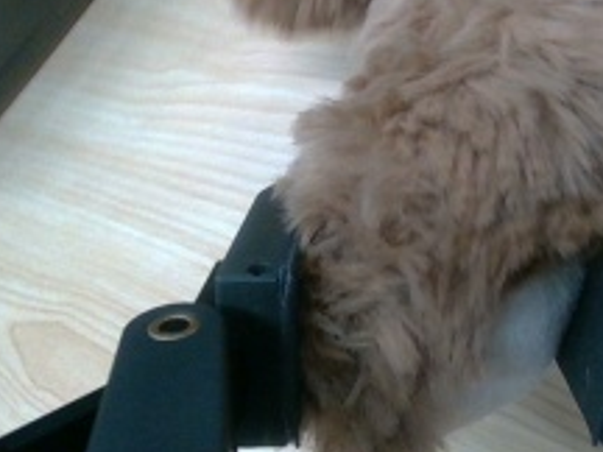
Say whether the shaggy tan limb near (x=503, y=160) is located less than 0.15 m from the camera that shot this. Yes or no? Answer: Yes.
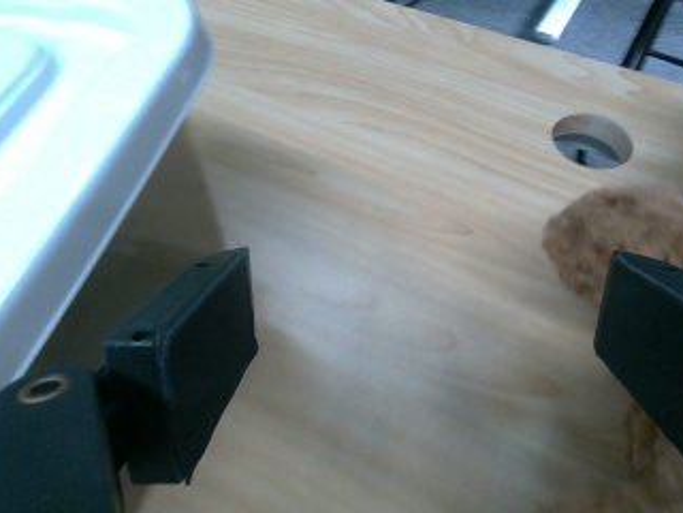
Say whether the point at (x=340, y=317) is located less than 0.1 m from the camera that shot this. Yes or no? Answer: No.
